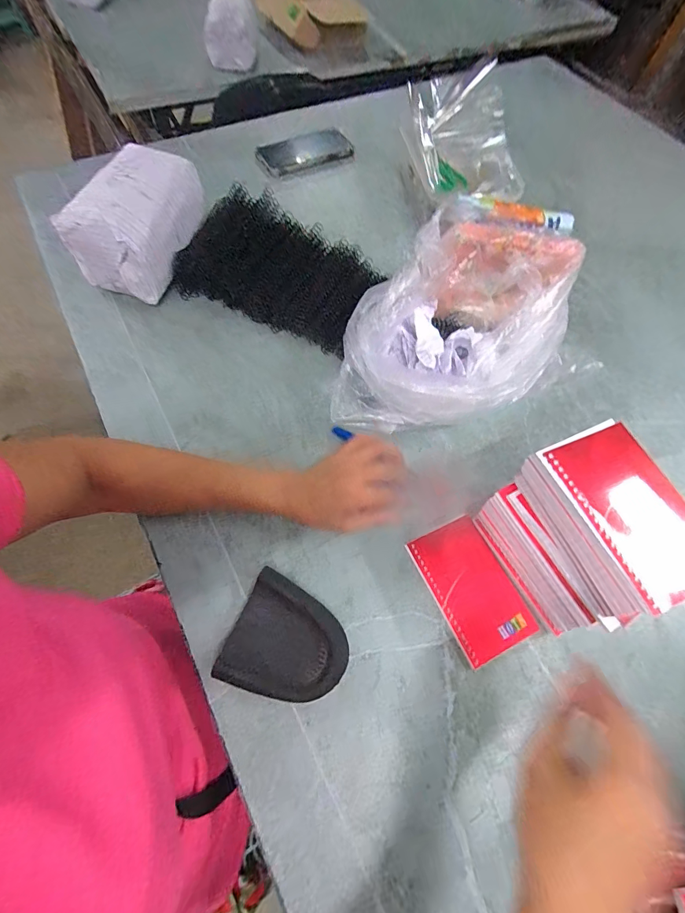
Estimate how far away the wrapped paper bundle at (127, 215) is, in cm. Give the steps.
Opposite edges: (165, 151), (95, 287)
Real size ≈ 21.3 cm
Size in the image = √((165 − 95)² + (287 − 151)²) = 153 px
Focal length ≈ 380 px
Distance = focal length × real size ÷ size in the image = 380 × 21.3 ÷ 153 = 52.9 cm
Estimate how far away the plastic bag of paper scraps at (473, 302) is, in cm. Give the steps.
Opposite edges: (346, 325), (567, 325)
Real size ≈ 27.5 cm
Size in the image = 567 − 346 = 221 px
Distance = focal length × real size ÷ size in the image = 380 × 27.5 ÷ 221 = 47.3 cm
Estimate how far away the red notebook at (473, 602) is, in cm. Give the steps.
Opposite edges: (439, 527), (507, 651)
Real size ≈ 14.4 cm
Size in the image = √((507 − 439)² + (651 − 527)²) = 141 px
Distance = focal length × real size ÷ size in the image = 380 × 14.4 ÷ 141 = 38.8 cm
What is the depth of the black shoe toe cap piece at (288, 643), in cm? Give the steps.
Opposite edges: (294, 582), (239, 689)
Real size ≈ 11.2 cm
Size in the image = √((294 − 239)² + (689 − 582)²) = 120 px
Distance = focal length × real size ÷ size in the image = 380 × 11.2 ÷ 120 = 35.5 cm
